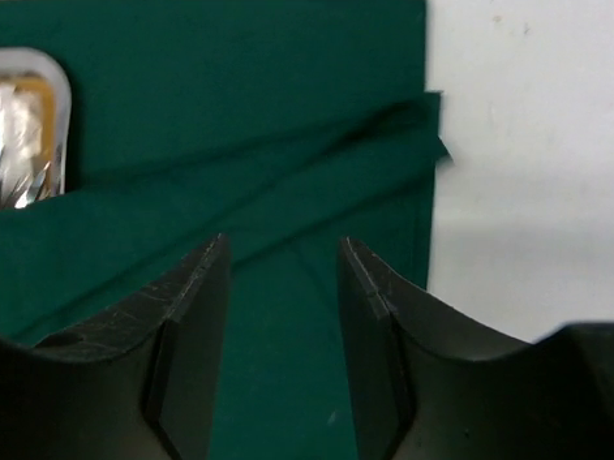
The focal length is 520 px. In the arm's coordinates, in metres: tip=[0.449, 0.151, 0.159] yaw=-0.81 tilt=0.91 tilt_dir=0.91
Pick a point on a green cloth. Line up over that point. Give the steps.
Green cloth: at (266, 120)
Spot straight below the gripper: (327, 215)
Offset right in the image ≈ -0.037 m
Offset up in the image ≈ 0.056 m
Image right, in the arm's axes = (cos(yaw), sin(yaw)) = (cos(-0.81), sin(-0.81)) = (0.689, -0.724)
Image up, in the arm's axes = (-sin(yaw), cos(yaw)) = (0.724, 0.689)
Move = offset right × image right + offset up × image up = -0.037 × (0.689, -0.724) + 0.056 × (0.724, 0.689) = (0.015, 0.065) m
Goal = tip + move = (0.449, 0.151) + (0.015, 0.065) = (0.464, 0.216) m
Length of the move = √(0.015² + 0.065²) = 0.067 m
Already lined up (within 0.02 m)? 0.067 ≥ 0.02, so no
